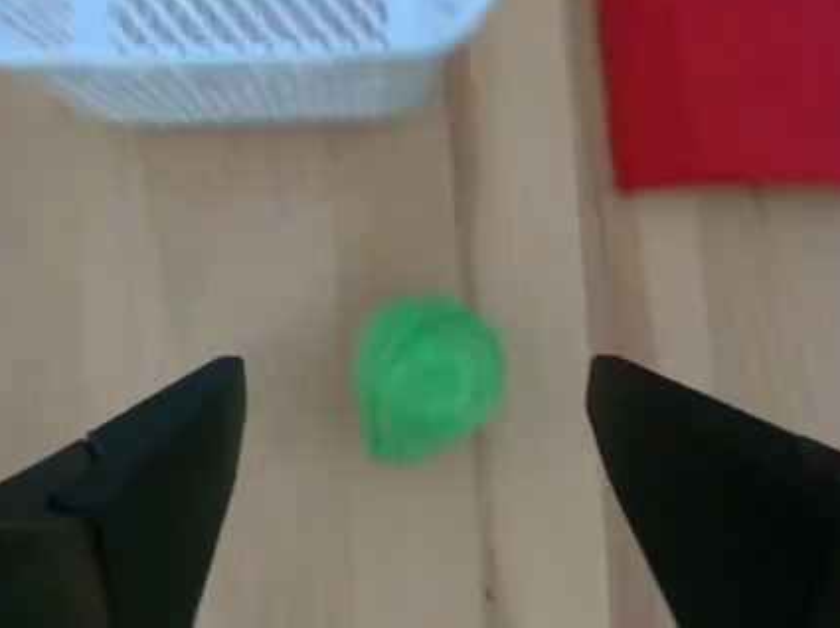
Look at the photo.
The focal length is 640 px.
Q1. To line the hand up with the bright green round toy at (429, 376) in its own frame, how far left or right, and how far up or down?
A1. The sideways and vertical offset from the gripper's axis to the bright green round toy at (429, 376) is 10 mm right and 42 mm down.

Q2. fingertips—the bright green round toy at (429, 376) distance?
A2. The Euclidean distance from the gripper fingertips to the bright green round toy at (429, 376) is 93 mm.

